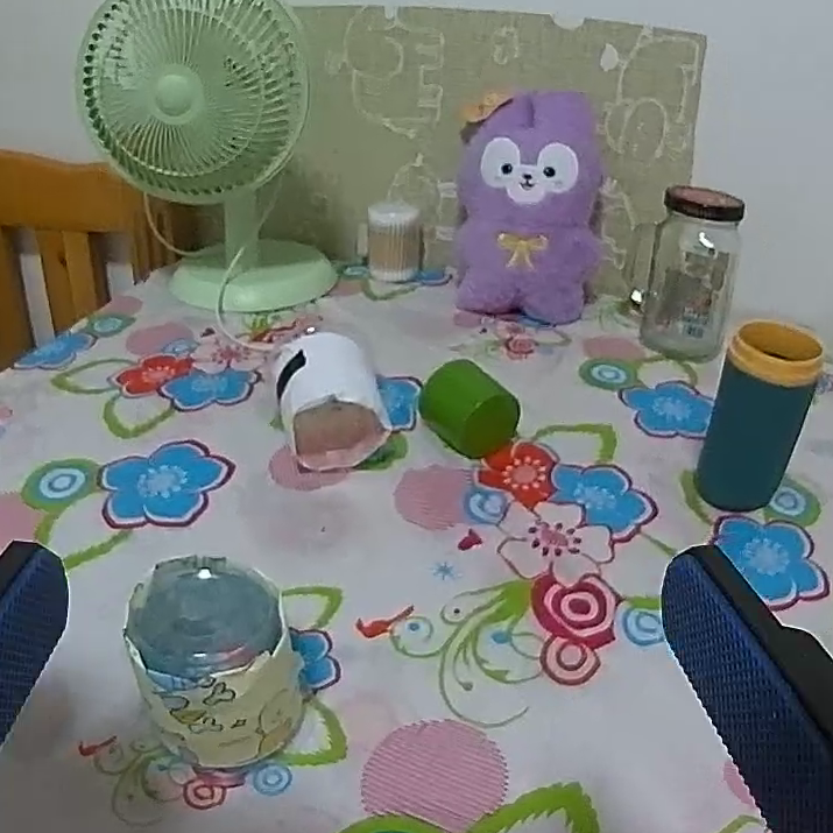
[request] The purple plush: how wide? In cm, please.
[reply] 12.5 centimetres
[request] As seen in the photo, which lies farther from the camera: the cup located at (x=773, y=362) or the purple plush?
[reply] The purple plush
